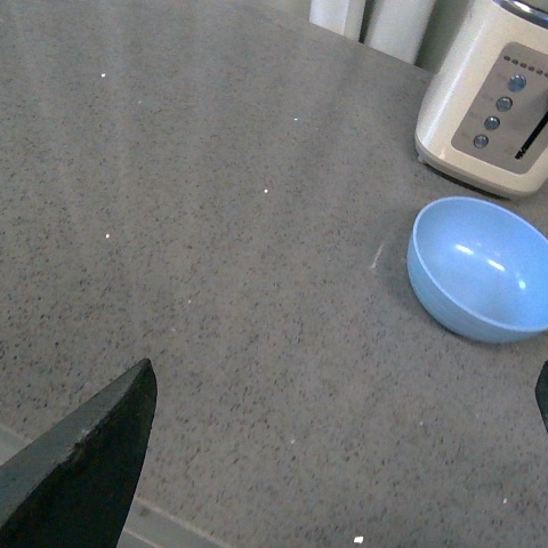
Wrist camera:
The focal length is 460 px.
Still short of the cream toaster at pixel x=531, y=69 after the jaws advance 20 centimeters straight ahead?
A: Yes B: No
A
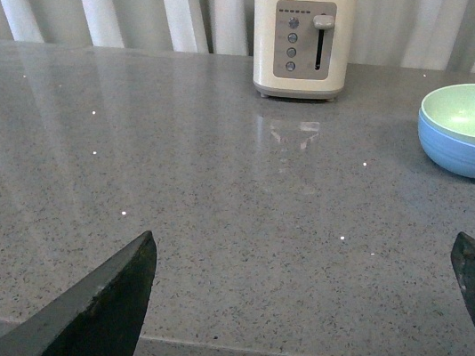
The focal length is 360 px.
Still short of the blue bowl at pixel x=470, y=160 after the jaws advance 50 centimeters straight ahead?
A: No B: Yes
A
